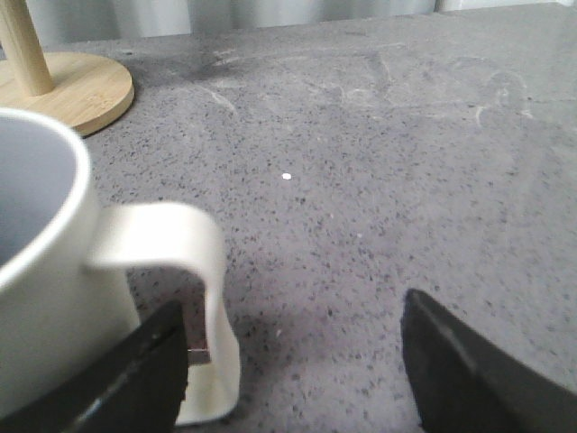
Aligning the fingers with the cup at pixel (68, 248), as seen in the wrist camera, takes a vertical move of 34 millimeters up.
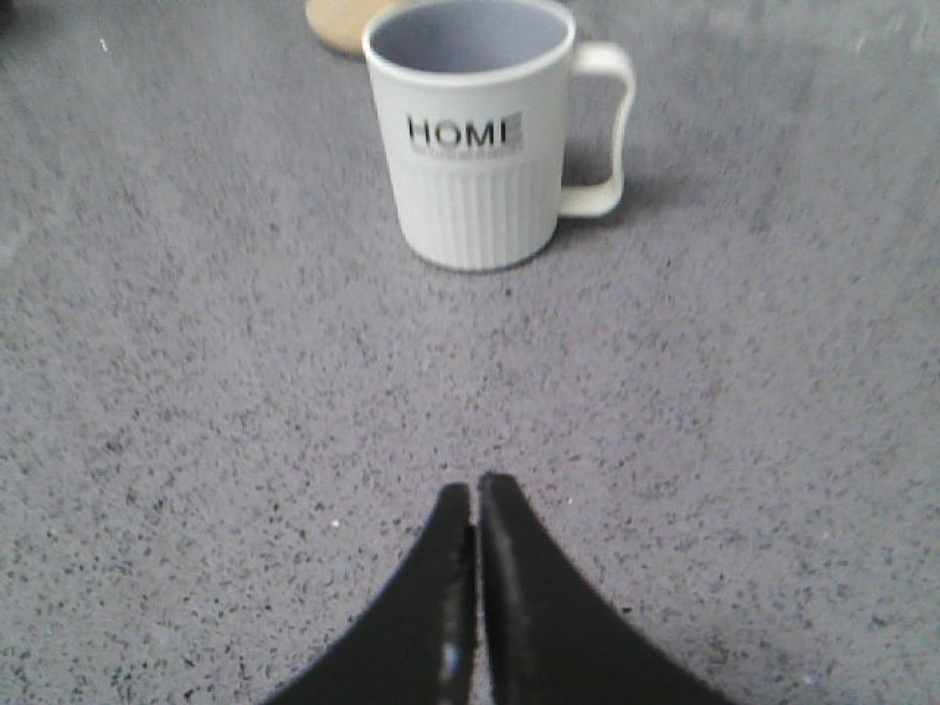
Aligning the fingers with the cup at pixel (491, 197), as seen in the wrist camera, takes a vertical move of 23 millimeters up.
